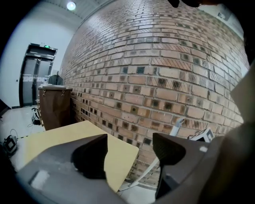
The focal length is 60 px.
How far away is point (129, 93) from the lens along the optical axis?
36.5cm

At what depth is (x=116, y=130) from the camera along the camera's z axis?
1.401 ft

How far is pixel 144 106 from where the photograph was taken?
0.335m

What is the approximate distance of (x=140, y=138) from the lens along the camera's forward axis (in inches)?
14.00

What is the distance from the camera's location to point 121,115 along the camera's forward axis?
398mm

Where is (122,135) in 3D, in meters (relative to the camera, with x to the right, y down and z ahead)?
(-0.053, 0.229, 0.409)

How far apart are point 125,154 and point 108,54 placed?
74.9cm

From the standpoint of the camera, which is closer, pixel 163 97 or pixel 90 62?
pixel 163 97

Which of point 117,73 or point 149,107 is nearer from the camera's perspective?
point 149,107

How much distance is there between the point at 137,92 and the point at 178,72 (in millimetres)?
257

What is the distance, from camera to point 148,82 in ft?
1.032

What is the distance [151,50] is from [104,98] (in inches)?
18.27

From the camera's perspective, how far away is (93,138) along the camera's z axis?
0.211 ft

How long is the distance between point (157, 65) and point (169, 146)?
37.0 cm

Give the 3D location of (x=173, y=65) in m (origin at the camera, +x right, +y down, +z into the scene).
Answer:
(0.236, -0.206, 0.250)

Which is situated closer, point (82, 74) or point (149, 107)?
point (149, 107)

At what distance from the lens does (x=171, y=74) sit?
0.261 meters
